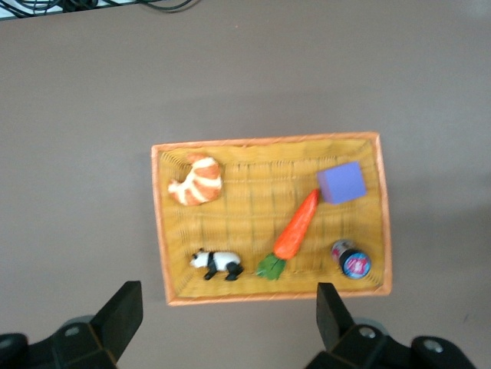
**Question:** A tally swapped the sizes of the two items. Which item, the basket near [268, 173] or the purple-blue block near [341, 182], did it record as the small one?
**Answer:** the basket

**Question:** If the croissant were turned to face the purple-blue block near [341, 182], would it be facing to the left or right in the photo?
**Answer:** right

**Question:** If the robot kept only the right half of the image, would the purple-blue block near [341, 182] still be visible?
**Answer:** yes

